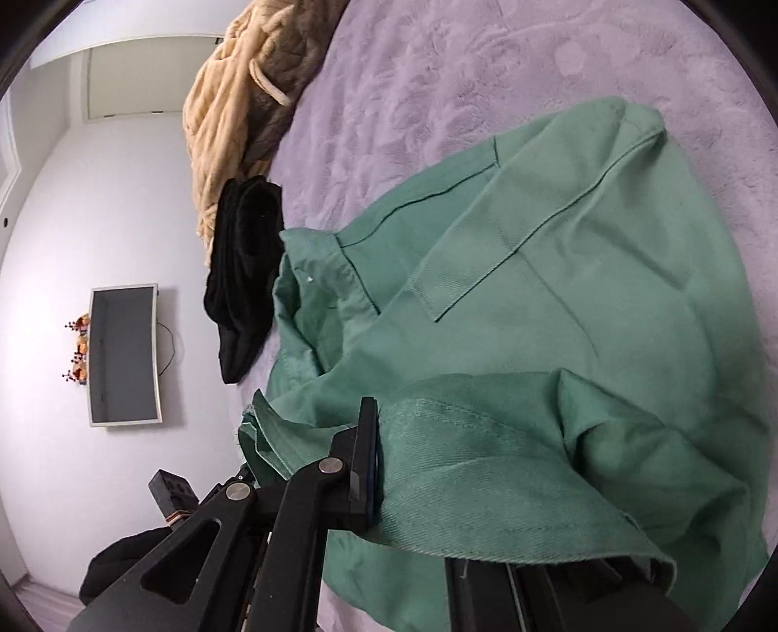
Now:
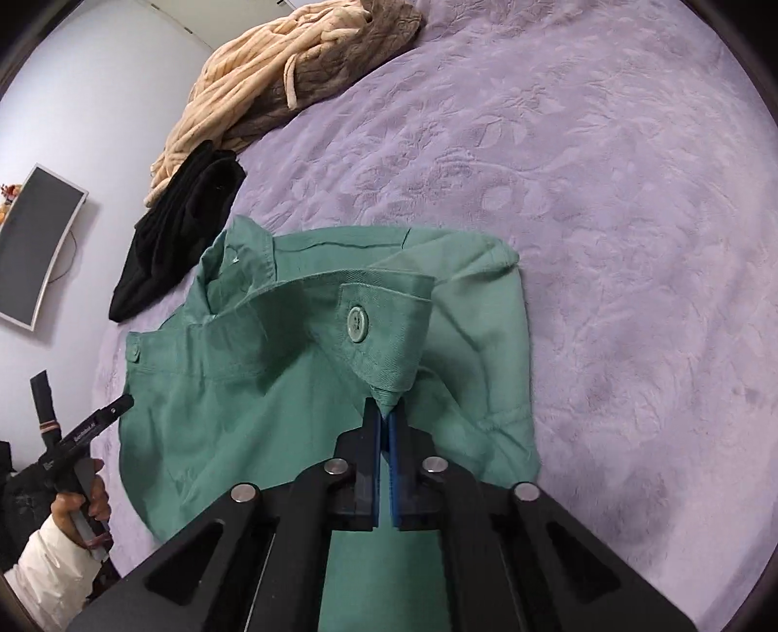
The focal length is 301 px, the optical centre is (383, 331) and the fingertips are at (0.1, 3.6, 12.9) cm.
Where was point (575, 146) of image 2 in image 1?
out of view
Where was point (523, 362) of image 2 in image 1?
[741, 283]
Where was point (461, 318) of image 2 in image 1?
[645, 242]
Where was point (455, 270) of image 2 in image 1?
[599, 163]
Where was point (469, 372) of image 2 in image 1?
[685, 331]
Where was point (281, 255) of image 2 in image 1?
[354, 250]
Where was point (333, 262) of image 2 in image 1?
[417, 227]
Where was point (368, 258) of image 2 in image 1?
[460, 201]
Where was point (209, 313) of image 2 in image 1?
[309, 348]
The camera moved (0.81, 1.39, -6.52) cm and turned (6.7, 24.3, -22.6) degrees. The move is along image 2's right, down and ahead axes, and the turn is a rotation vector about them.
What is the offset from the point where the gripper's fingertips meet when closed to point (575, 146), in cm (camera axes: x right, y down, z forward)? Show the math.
Match in image 1: out of view, so can't triangulate
Estimated depth ≈ 17.0 cm
Right of the camera ≈ 15.5 cm
Down from the camera ≈ -14.9 cm
From the fingertips = (right, down, depth) - fingertips = (15.5, -14.9, 17.0) - (0.1, 3.6, 12.9) = (15.4, -18.5, 4.1) cm
If I closed now, would that point be between the fingertips? no
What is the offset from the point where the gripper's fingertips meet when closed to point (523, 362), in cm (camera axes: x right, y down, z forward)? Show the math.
Match in image 1: (741, 283)
Lens distortion: too large to triangulate
Estimated depth ≈ 14.3 cm
Right of the camera ≈ 7.2 cm
Down from the camera ≈ 1.6 cm
From the fingertips = (right, down, depth) - fingertips = (7.2, 1.6, 14.3) - (0.1, 3.6, 12.9) = (7.1, -2.0, 1.4) cm
If I closed now, would that point be between the fingertips? no
